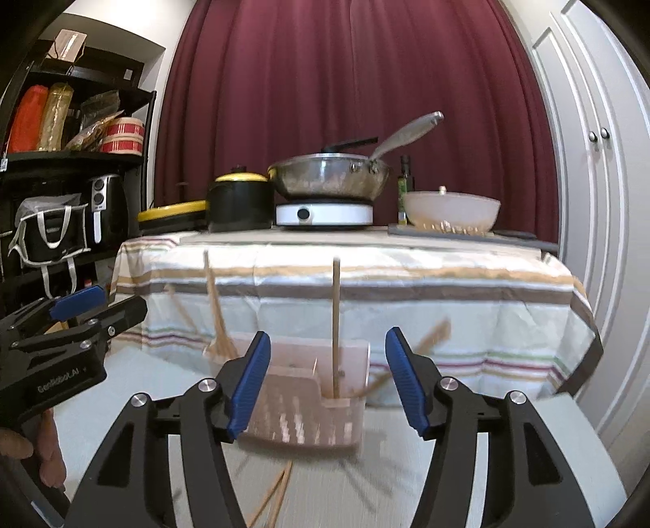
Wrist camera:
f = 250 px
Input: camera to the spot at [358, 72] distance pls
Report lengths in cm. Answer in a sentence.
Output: From the look of it, the spot at [358, 72] is 74 cm from the camera.
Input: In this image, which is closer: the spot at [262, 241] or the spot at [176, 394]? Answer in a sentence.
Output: Measured from the camera, the closer of the spot at [262, 241] and the spot at [176, 394] is the spot at [176, 394].
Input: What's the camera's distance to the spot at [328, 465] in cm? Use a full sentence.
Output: The camera's distance to the spot at [328, 465] comes out to 24 cm.
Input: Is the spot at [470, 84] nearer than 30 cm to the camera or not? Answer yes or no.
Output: no
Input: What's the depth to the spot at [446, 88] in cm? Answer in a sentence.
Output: In camera coordinates, the spot at [446, 88] has a depth of 69 cm.
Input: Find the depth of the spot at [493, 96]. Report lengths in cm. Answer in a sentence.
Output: Relative to the camera, the spot at [493, 96] sits at a depth of 62 cm.
